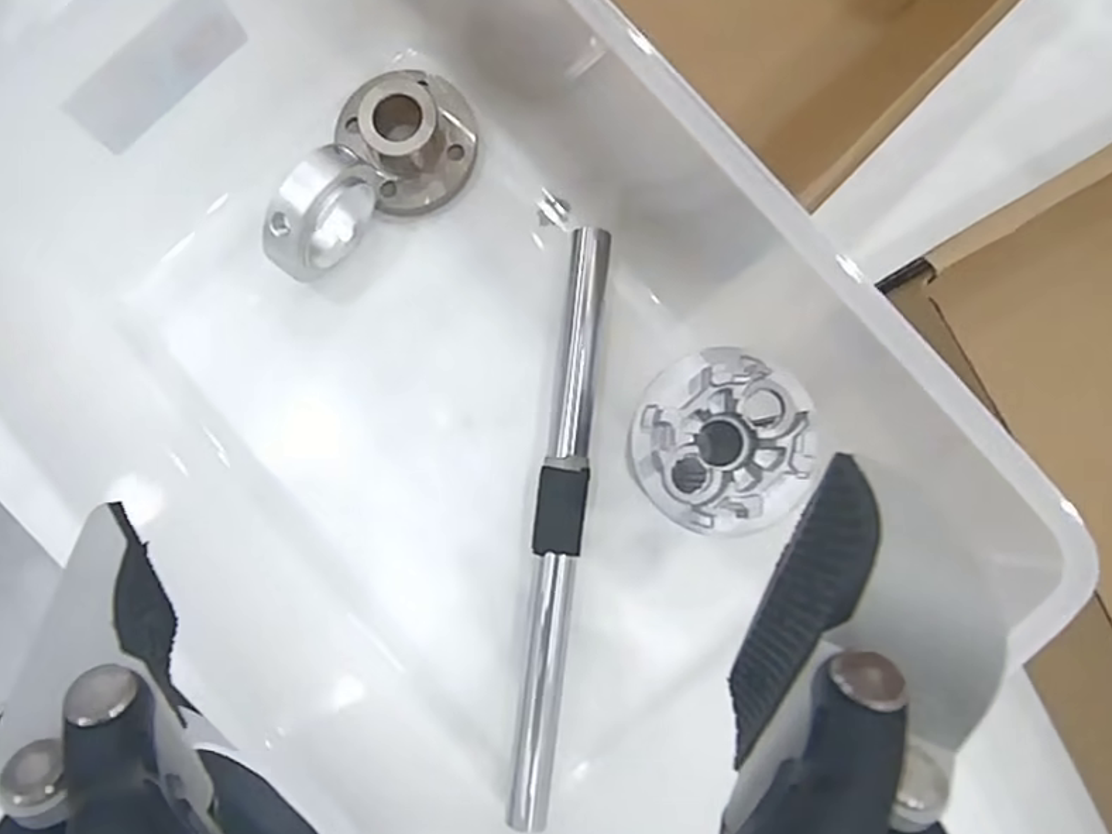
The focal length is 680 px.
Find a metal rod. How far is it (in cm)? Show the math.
Position in the image: (558, 524)
Edges: (522, 830), (593, 229)
Size in pixels = √((593 - 522)² + (830 - 229)²) = 605 px
Actual size ≈ 21.7 cm
Depth = focal length · actual size / size in pixels = 680 · 21.7 / 605 = 24.4 cm
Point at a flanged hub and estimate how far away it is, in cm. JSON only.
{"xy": [407, 134], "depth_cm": 24.8}
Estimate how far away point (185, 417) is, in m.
0.253
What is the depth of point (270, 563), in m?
0.249
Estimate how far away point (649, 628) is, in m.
0.251
